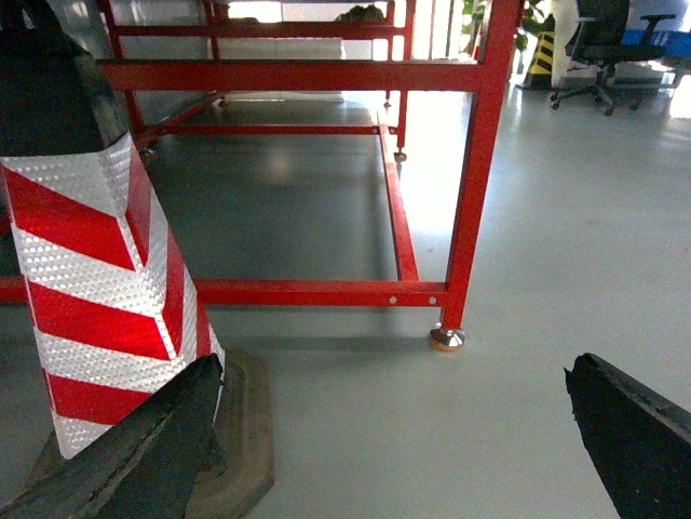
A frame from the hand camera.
The range offset of the surface at column 461, row 340 beyond the surface at column 501, row 63 is 32.7 centimetres.
The segment joining the surface at column 501, row 63 and the surface at column 97, row 330 has a length of 65.2 centimetres.
The estimated depth of the surface at column 97, row 330 from the camera is 50.8 centimetres.
